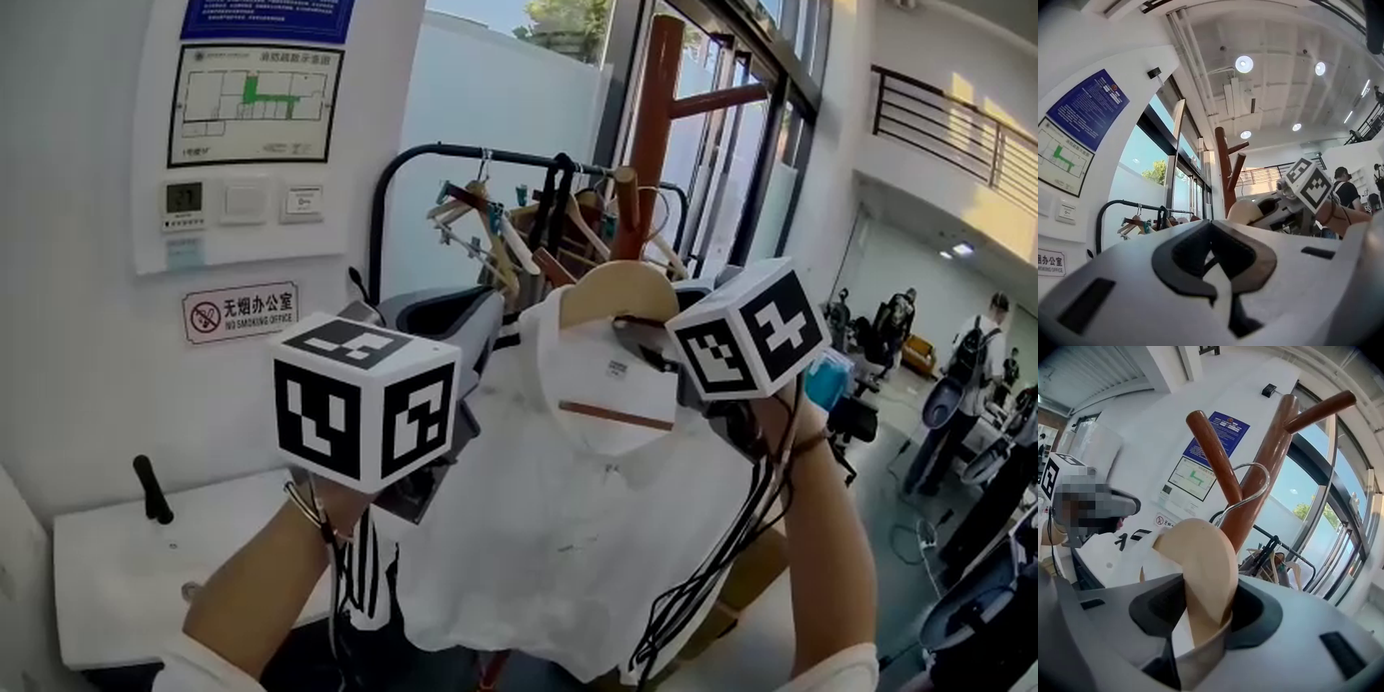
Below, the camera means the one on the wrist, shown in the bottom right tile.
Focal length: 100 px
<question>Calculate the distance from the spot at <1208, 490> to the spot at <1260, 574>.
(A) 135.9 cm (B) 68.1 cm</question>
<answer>B</answer>
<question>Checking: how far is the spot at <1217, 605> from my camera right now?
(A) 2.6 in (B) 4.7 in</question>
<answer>A</answer>
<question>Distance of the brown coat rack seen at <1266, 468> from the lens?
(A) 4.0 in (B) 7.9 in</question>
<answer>A</answer>
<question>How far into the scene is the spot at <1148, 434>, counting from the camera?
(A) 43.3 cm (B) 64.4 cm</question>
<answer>B</answer>
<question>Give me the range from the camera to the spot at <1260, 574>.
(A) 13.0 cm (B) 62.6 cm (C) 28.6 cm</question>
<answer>B</answer>
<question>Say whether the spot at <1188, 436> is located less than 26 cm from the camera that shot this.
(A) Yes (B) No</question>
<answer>B</answer>
